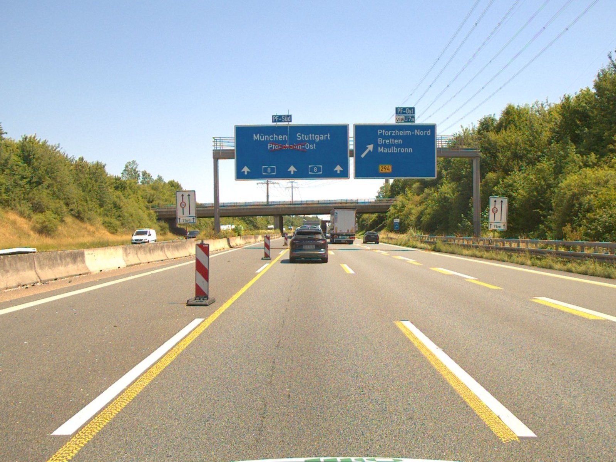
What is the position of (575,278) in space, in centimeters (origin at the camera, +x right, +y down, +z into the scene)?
(909, 156, 2092)

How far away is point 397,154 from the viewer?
50.5 metres

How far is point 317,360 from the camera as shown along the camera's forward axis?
23.7 feet

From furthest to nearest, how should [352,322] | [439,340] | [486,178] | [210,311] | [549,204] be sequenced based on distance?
[486,178] > [549,204] > [210,311] > [352,322] > [439,340]

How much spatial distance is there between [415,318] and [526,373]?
422cm

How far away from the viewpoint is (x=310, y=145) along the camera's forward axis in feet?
165

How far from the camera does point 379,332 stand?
949cm

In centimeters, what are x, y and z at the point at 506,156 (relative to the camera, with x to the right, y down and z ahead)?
(1816, -645, 5634)

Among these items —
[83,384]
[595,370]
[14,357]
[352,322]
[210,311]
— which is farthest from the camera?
[210,311]

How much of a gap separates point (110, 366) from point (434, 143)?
4595 cm

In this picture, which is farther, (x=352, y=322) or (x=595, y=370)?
(x=352, y=322)

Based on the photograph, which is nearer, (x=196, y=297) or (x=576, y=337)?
(x=576, y=337)

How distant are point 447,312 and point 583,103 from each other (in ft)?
143

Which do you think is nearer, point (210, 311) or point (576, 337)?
point (576, 337)

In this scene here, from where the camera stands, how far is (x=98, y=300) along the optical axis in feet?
44.2

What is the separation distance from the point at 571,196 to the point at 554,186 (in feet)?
23.2

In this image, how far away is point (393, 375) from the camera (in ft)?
21.8

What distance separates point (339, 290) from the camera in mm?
16227

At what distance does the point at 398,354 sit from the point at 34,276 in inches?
505

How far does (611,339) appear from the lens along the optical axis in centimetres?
909

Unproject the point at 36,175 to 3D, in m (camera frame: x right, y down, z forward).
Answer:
(-34.83, -6.81, 80.55)

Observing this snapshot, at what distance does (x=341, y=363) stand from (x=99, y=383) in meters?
2.65

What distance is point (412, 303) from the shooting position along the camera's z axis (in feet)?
44.0
